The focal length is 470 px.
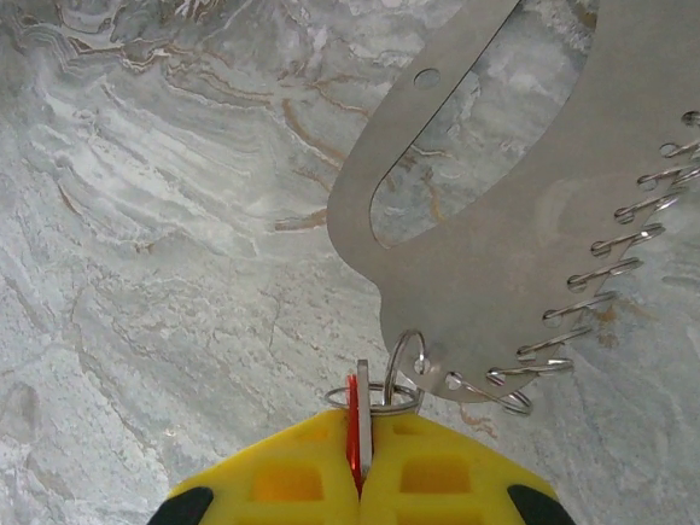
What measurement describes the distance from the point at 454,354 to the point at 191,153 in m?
0.14

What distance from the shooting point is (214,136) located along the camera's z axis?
7.78 inches

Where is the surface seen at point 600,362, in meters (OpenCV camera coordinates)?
(0.070, 0.028, 0.131)

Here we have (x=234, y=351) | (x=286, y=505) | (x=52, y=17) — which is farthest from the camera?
(x=52, y=17)

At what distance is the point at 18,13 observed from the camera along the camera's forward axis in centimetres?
26.8

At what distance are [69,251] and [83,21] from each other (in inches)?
4.76

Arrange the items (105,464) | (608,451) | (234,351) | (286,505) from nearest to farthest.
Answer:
(286,505), (608,451), (234,351), (105,464)

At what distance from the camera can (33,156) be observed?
24.9 centimetres

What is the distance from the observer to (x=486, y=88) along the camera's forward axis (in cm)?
15.1

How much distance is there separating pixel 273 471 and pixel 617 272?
0.11m

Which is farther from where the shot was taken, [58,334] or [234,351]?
[58,334]

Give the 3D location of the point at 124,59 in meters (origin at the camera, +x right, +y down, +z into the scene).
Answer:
(-0.109, -0.098, 0.226)

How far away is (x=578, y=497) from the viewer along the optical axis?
0.13 meters

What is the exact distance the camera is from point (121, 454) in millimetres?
203

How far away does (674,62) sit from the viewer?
12.6 cm

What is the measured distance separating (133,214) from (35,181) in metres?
0.08

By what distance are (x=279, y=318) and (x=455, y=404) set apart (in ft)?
0.23

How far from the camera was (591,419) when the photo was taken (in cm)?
13.0

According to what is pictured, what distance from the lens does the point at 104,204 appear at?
0.22 m

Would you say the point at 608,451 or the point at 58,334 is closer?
the point at 608,451

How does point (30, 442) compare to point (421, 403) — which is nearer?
point (421, 403)

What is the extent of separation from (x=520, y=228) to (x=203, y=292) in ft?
0.41

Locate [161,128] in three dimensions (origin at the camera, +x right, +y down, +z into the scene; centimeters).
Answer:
(-8.5, -6.0, 21.1)
